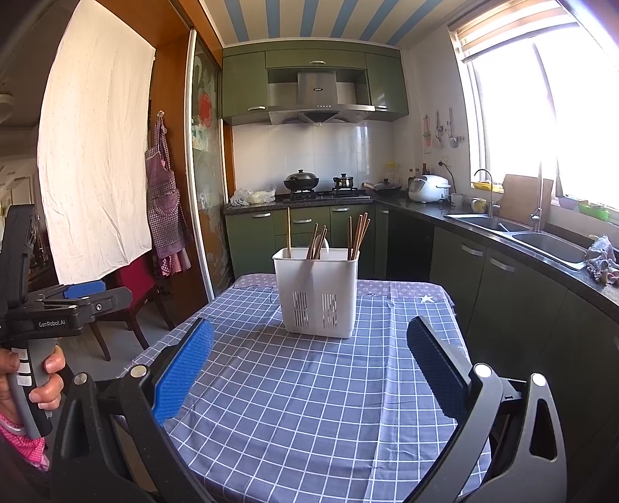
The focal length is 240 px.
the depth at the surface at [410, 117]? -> About 189.5 centimeters.
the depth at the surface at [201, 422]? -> About 24.6 centimeters.
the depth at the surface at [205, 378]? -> About 33.1 centimeters.
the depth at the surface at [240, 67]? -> About 160.7 centimeters.
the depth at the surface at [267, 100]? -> About 176.0 centimeters.
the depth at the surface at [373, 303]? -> About 53.5 centimeters.
